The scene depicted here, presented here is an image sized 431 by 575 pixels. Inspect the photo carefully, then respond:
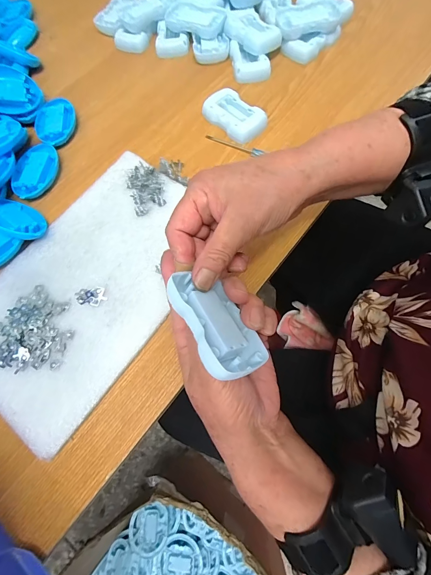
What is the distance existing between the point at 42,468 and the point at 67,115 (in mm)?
440

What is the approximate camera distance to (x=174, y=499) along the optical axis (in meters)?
0.518

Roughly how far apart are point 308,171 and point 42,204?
33.1 cm

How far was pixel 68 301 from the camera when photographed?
30.4cm

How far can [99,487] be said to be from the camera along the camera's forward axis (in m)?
0.248

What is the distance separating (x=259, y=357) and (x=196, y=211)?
0.391 ft

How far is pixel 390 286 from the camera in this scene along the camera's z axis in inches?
13.42

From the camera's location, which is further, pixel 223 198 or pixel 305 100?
pixel 305 100

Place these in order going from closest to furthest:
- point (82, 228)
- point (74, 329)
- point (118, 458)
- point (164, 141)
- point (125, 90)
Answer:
1. point (118, 458)
2. point (74, 329)
3. point (82, 228)
4. point (164, 141)
5. point (125, 90)

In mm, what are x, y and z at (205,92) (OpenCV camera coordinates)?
(-15, -293, 428)

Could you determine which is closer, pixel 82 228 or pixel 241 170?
pixel 241 170

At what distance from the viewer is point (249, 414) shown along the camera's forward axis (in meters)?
0.204

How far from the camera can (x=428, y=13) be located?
467mm

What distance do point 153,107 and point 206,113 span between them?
0.098 meters

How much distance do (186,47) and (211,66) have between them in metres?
0.054

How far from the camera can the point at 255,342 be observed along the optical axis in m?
0.220

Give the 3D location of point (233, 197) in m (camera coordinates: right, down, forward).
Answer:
(0.013, -0.066, 0.208)

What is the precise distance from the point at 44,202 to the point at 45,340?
18.6 centimetres

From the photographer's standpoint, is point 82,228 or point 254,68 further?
point 254,68

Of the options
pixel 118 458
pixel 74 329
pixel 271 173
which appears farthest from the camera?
pixel 74 329

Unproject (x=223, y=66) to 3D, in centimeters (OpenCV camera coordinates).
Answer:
(1.3, -33.9, 43.8)

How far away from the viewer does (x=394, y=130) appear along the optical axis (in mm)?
217

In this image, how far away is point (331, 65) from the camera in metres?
0.428
